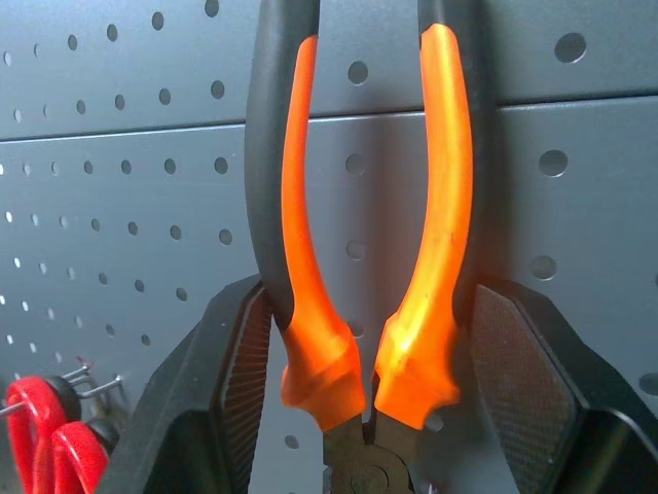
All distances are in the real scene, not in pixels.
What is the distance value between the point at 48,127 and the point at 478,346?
191 millimetres

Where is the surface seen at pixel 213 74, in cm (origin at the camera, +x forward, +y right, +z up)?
(12.9, -3.5, 5.4)

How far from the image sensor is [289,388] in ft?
0.291

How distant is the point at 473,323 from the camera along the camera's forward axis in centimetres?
8.8

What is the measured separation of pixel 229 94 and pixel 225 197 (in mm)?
33

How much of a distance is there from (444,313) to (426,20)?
58 mm

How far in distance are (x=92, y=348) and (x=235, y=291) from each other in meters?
0.154

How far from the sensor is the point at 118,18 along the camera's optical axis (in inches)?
5.60

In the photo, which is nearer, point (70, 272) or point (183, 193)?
point (183, 193)

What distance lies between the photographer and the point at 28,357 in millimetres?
230

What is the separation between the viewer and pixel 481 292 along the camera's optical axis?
0.273 feet

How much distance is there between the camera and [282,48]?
0.073m

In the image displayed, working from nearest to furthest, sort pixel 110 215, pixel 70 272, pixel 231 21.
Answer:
pixel 231 21, pixel 110 215, pixel 70 272

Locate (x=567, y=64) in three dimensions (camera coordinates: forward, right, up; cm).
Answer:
(8.7, 5.3, 3.9)

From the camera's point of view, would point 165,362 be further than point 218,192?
No

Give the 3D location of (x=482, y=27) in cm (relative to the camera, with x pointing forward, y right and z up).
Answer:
(9.2, 3.6, 5.0)

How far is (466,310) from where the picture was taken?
8.5 cm

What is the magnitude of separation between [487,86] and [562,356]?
0.174ft

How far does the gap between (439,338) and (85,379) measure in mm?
192

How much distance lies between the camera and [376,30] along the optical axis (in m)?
0.105

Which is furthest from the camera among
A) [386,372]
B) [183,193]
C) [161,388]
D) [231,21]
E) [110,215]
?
[110,215]

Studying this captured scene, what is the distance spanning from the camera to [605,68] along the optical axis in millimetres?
85
